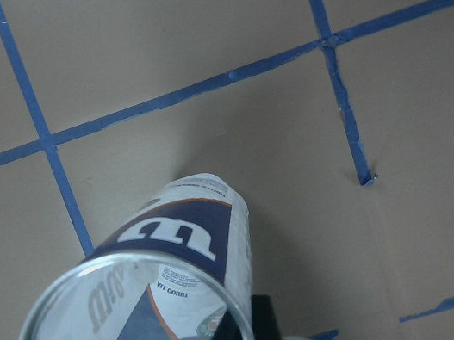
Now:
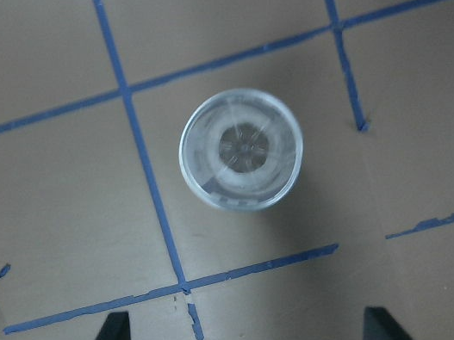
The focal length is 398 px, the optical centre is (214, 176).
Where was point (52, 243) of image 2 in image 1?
out of view
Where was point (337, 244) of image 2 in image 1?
[336, 331]
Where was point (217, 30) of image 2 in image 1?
[164, 56]
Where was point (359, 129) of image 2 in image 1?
[362, 183]
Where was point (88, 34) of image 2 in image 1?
out of view
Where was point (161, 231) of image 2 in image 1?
hidden
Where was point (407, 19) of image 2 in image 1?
[425, 30]
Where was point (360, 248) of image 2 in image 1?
[366, 334]
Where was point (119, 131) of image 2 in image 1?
[44, 194]
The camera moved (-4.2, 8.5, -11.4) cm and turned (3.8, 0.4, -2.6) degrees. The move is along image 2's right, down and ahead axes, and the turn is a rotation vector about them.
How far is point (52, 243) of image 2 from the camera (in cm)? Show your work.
Same point in image 1: out of view, so can't triangulate
Depth by eye ≈ 47.9 cm
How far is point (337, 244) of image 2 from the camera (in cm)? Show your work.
Same point in image 1: (336, 331)
Lens distortion: small
Corrected for the turn = (336, 331) rotated by (-3.8, -0.4, 2.6) degrees = (329, 367)
Disparity in y = 367 - 244 = 123 px
Pixels from centre = 367 - 176 = 191 px
Depth = (focal length · move down - pixels from centre · move ahead) / disparity = (398 · 8.5 - 191 · (-11.4)) / 123 = (3383 - (-2177.4)) / 123 = 5560.4 / 123 = 45.2 cm
